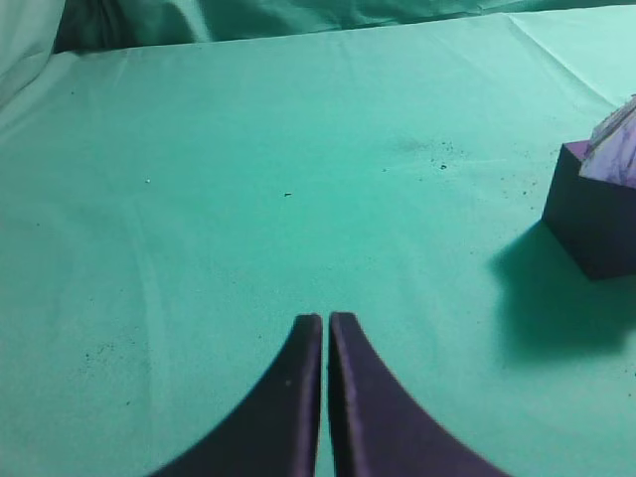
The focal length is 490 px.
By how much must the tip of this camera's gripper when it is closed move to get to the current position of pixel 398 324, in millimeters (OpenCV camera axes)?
(45, 28, 164)

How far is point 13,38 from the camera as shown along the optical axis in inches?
21.84

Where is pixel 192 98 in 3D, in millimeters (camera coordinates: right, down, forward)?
(-137, -135, 535)

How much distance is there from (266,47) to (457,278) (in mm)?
444

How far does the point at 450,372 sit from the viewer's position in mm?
258

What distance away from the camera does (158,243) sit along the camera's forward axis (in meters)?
0.36

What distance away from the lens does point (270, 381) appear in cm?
8.5

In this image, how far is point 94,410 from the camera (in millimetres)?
258

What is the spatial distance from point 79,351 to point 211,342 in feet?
0.25

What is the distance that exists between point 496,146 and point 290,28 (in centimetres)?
37.7

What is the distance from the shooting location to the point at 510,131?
43.9 cm

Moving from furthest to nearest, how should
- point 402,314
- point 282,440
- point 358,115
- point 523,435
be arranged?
point 358,115, point 402,314, point 523,435, point 282,440

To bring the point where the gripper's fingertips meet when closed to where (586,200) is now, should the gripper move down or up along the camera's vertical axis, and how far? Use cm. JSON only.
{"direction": "up", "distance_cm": 4.5}

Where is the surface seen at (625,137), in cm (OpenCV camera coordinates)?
(16.0, -4.4, 25.7)

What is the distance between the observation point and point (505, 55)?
56.0cm

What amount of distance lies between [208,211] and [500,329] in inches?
8.93

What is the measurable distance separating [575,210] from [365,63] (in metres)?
0.34

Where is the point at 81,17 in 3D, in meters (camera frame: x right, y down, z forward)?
(-0.314, -0.273, 0.656)

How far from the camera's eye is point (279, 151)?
443mm

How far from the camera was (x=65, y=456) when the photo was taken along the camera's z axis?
240 millimetres

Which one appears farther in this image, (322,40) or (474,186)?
(322,40)

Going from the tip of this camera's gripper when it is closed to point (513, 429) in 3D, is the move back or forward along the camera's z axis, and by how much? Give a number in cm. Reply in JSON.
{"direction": "forward", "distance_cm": 11.1}

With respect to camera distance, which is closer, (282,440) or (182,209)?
(282,440)

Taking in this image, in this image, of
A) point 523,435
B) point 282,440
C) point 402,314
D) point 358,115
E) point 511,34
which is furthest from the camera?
point 511,34

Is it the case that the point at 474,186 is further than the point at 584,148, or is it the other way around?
the point at 474,186

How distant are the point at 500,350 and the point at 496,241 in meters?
0.09

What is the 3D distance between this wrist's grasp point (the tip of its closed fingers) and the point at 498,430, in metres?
0.15
